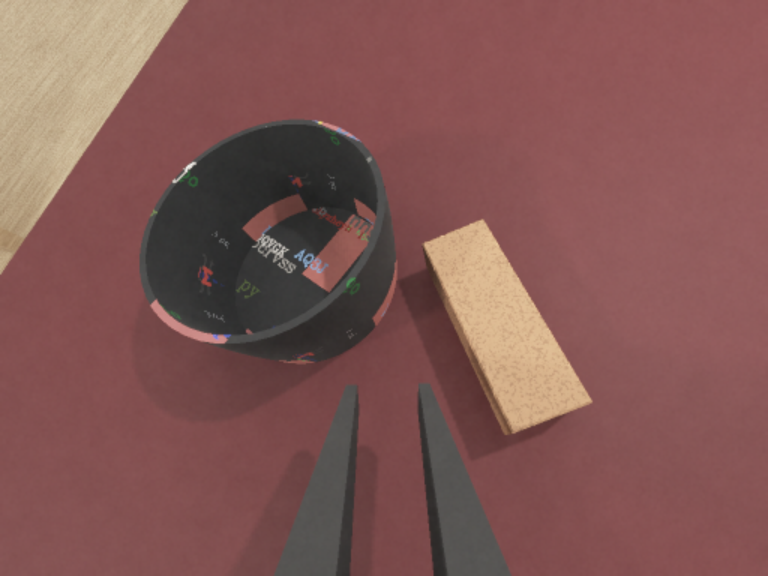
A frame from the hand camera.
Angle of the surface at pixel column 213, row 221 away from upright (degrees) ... 5
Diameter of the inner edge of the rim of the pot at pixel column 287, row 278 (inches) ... 4
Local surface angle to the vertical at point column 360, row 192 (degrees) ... 6
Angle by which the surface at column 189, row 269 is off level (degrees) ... 85
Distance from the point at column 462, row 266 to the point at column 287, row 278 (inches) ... 4
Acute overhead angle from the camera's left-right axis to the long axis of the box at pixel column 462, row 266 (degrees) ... 71
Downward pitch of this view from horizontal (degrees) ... 64
